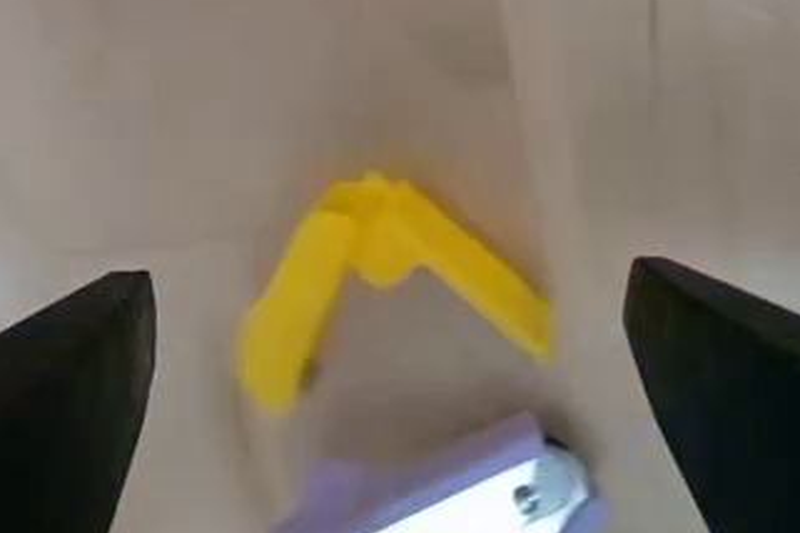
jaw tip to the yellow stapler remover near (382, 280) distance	0.6in
